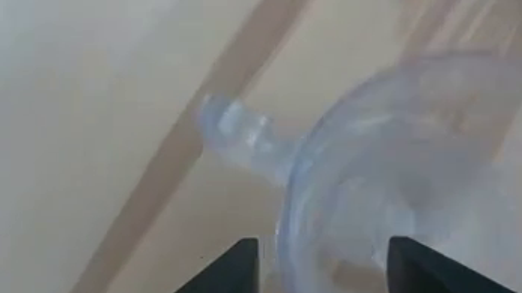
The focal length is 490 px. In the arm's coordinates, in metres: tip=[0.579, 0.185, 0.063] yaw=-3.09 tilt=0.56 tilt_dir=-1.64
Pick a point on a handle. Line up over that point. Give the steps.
Handle: at (232, 131)
Going straight down, the gripper lands at: (292, 259)
Gap right in the picture ≈ -0.023 m
Gap up in the picture ≈ 0.046 m
Picture right, in the arm's axes = (cos(yaw), sin(yaw)) = (cos(-3.09), sin(-3.09)) = (-0.999, -0.052)
Picture up, in the arm's axes = (-sin(yaw), cos(yaw)) = (0.052, -0.999)
Move = gap right * picture right + gap up * picture up = -0.023 * (-0.999, -0.052) + 0.046 * (0.052, -0.999) = (0.025, -0.045) m
New position = tip + move = (0.579, 0.185) + (0.025, -0.045) = (0.604, 0.140) m
Length of the move = sqrt(0.025^2 + (-0.045)^2) = 0.051 m
Already lined up (within 0.02 m)? 0.051 >= 0.02, so no
